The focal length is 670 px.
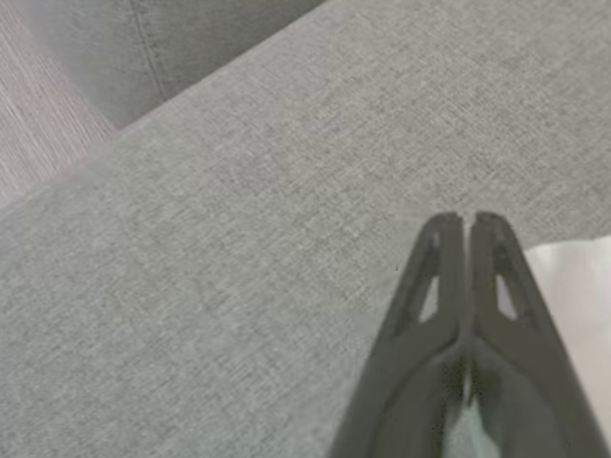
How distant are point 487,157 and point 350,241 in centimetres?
4.6

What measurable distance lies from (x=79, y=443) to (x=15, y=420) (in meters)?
0.02

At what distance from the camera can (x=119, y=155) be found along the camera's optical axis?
228 mm

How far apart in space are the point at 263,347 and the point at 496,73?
0.11 meters

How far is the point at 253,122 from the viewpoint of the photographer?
0.725 ft

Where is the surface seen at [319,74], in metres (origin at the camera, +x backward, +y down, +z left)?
(-0.223, -0.051, -0.005)

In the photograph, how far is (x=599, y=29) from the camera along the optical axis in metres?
0.20

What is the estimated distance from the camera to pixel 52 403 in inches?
7.68

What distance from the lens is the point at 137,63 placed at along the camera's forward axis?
1.135ft

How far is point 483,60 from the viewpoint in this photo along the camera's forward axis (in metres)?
0.21

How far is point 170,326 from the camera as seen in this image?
195 mm

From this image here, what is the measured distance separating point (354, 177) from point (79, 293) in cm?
8.4

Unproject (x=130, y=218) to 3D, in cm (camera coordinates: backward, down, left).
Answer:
(-21.6, -0.4, 5.0)

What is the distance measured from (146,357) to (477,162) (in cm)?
10.5

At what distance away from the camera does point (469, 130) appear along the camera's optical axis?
195 mm

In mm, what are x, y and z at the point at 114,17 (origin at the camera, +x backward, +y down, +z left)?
(-330, -99, 87)

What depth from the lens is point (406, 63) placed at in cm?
21.4
